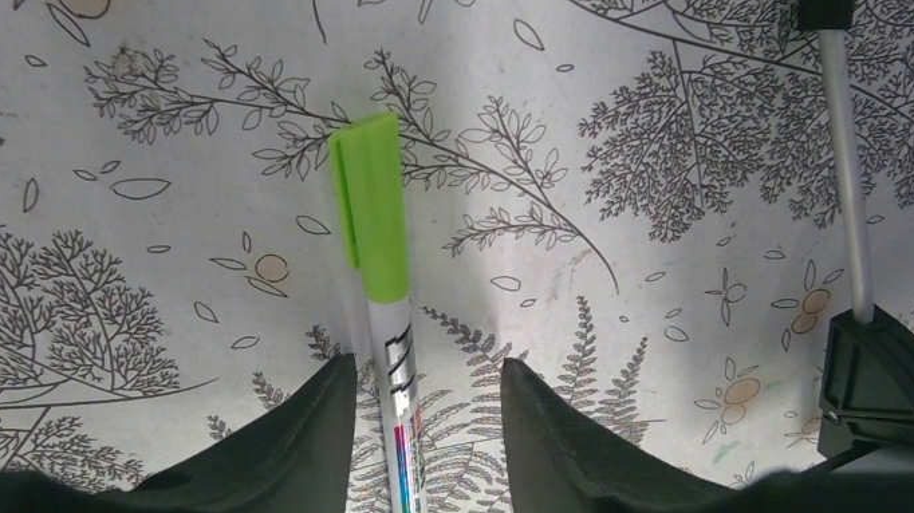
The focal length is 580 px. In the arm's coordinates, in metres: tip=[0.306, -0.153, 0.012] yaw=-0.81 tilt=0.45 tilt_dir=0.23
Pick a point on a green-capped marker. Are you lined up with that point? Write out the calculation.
Green-capped marker: pixel (385, 316)
Spot straight below the gripper: (425, 354)
Gap right in the image ≈ -0.012 m
Gap up in the image ≈ 0.018 m
Image right, in the arm's axes = (cos(yaw), sin(yaw)) = (cos(-0.81), sin(-0.81)) = (0.689, -0.724)
Image up, in the arm's axes = (-sin(yaw), cos(yaw)) = (0.724, 0.689)
Move = gap right * image right + gap up * image up = -0.012 * (0.689, -0.724) + 0.018 * (0.724, 0.689) = (0.005, 0.021) m
Target = tip + move = (0.306, -0.153) + (0.005, 0.021) = (0.311, -0.132) m
Length of the move = sqrt(0.005^2 + 0.021^2) = 0.022 m
Lined up (within 0.02 m)? 0.022 >= 0.02, so no
